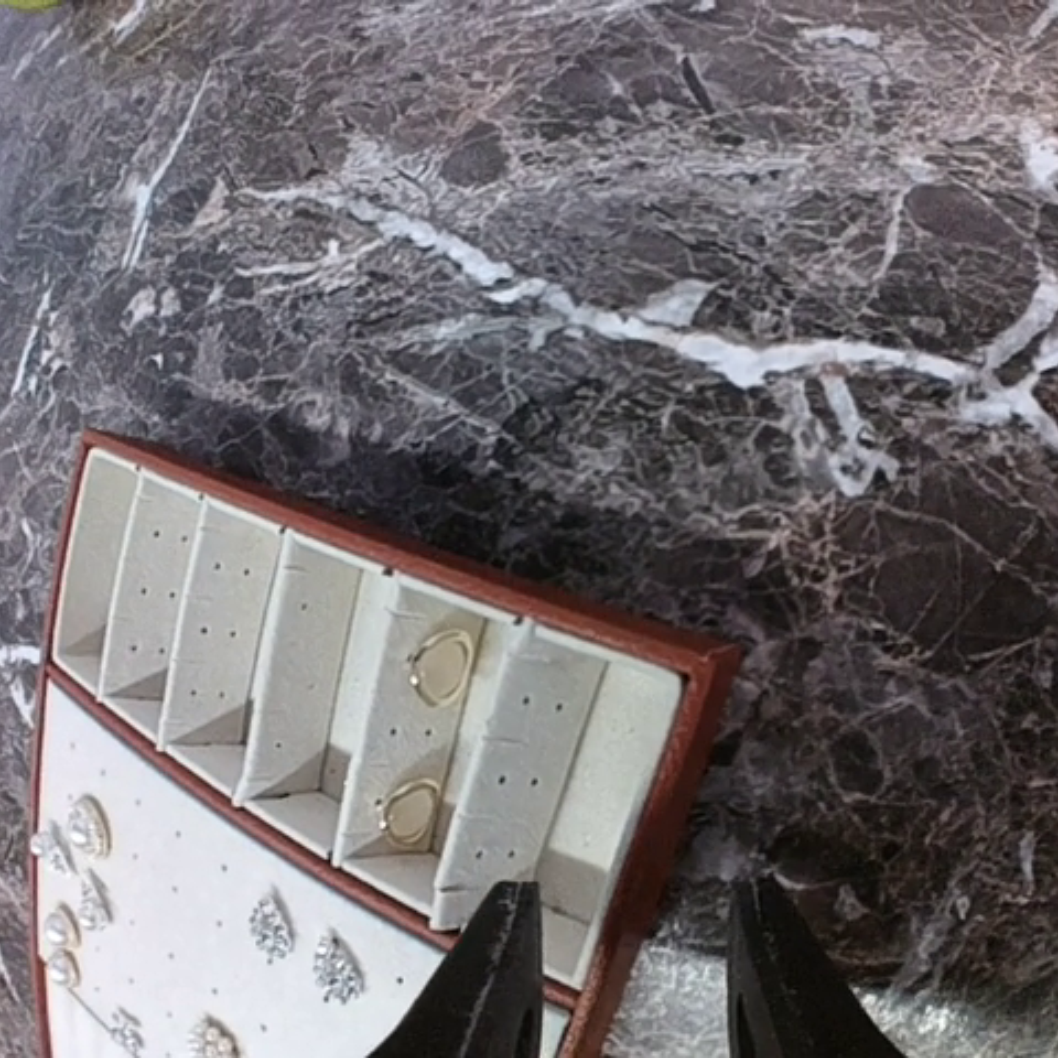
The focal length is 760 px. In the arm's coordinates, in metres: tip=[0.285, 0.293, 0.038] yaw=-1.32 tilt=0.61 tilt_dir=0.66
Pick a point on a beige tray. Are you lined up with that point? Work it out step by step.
Beige tray: at (686, 739)
Spot straight below the gripper: (650, 892)
Error right in the picture ≈ 0.006 m
Error up in the picture ≈ 0.024 m
Picture right, in the arm's axes = (cos(yaw), sin(yaw)) = (cos(-1.32), sin(-1.32)) = (0.248, -0.969)
Picture up, in the arm's axes = (-sin(yaw), cos(yaw)) = (0.969, 0.248)
Move = error right × picture right + error up × picture up = 0.006 × (0.248, -0.969) + 0.024 × (0.969, 0.248) = (0.025, 0.000) m
New position = tip + move = (0.285, 0.293) + (0.025, 0.000) = (0.310, 0.293) m
Distance to move = √(0.025² + 0.000²) = 0.025 m
Lined up (within 0.02 m)? 0.025 ≥ 0.02, so no
